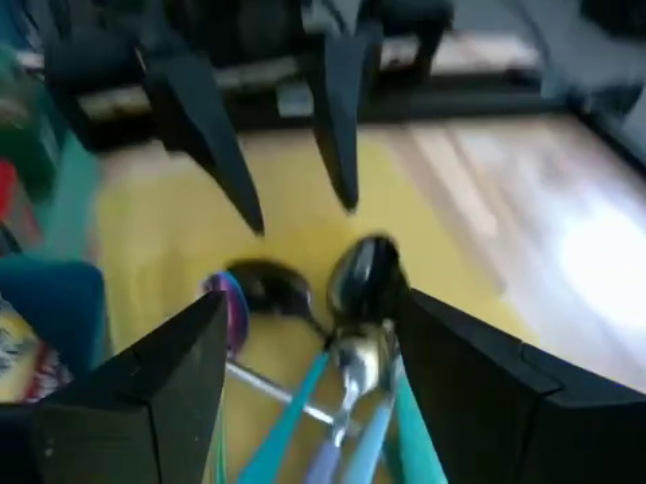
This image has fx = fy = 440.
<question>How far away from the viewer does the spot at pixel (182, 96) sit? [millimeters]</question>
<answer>176</answer>
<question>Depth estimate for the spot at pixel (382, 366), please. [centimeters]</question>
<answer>26</answer>
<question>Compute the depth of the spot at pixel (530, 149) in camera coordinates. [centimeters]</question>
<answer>44</answer>
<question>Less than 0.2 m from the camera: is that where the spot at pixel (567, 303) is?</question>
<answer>No</answer>
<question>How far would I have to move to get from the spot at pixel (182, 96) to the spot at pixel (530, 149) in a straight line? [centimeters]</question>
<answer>37</answer>
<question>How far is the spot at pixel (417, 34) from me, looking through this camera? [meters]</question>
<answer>0.22</answer>
